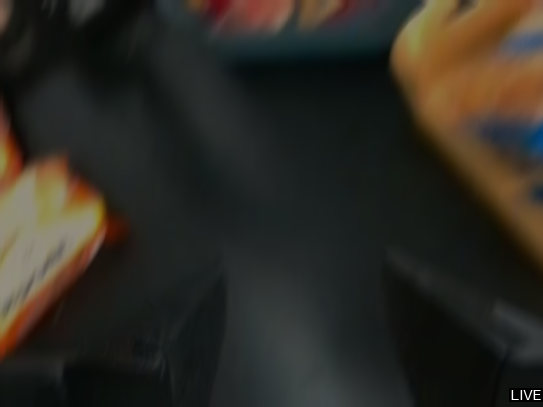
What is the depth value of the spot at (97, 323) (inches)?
13.0

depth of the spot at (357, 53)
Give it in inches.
13.0

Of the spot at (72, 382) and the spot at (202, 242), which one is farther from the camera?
spot at (202, 242)

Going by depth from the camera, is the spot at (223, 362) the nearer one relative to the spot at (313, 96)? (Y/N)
Y

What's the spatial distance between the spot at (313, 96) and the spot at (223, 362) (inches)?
8.5

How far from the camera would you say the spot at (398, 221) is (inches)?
11.3

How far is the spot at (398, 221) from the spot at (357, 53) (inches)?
5.6

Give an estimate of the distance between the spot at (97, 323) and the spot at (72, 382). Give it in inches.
12.9

